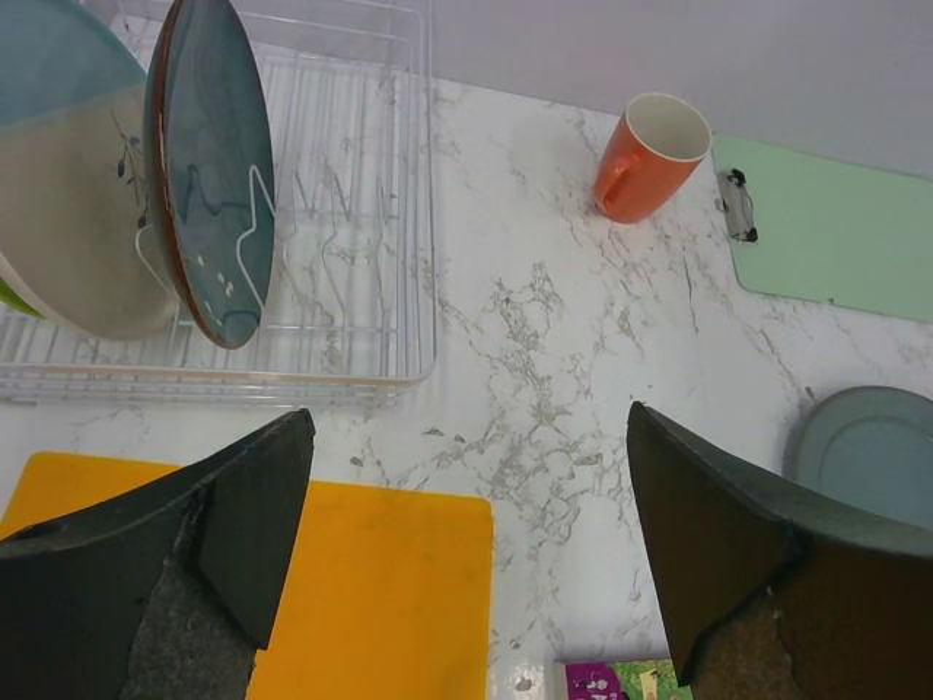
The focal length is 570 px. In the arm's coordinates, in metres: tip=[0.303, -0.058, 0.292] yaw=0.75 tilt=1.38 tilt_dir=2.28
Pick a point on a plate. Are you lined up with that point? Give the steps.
Plate: pixel (209, 137)
Spot straight below the gripper: (388, 568)
Gap right in the picture ≈ -0.127 m
Gap up in the picture ≈ 0.204 m
Picture right, in the arm's axes = (cos(yaw), sin(yaw)) = (cos(0.75), sin(0.75)) = (0.732, 0.682)
Picture up, in the arm's axes = (-sin(yaw), cos(yaw)) = (-0.682, 0.732)
Move = gap right × picture right + gap up × picture up = -0.127 × (0.732, 0.682) + 0.204 × (-0.682, 0.732) = (-0.232, 0.063) m
Goal = tip + move = (0.303, -0.058) + (-0.232, 0.063) = (0.071, 0.005) m
Distance to move = √((-0.232)² + 0.063²) = 0.240 m
Lined up (within 0.02 m)? 0.240 ≥ 0.02, so no
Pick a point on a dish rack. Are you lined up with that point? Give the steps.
Dish rack: pixel (347, 328)
Spot straight below the gripper: (388, 568)
Gap right in the picture ≈ -0.045 m
Gap up in the picture ≈ 0.179 m
Picture right, in the arm's axes = (cos(yaw), sin(yaw)) = (cos(0.75), sin(0.75)) = (0.732, 0.682)
Picture up, in the arm's axes = (-sin(yaw), cos(yaw)) = (-0.682, 0.732)
Move = gap right × picture right + gap up × picture up = -0.045 × (0.732, 0.682) + 0.179 × (-0.682, 0.732) = (-0.155, 0.100) m
Goal = tip + move = (0.303, -0.058) + (-0.155, 0.100) = (0.148, 0.042) m
Distance to move = √((-0.155)² + 0.100²) = 0.184 m
Lined up (within 0.02 m)? 0.184 ≥ 0.02, so no
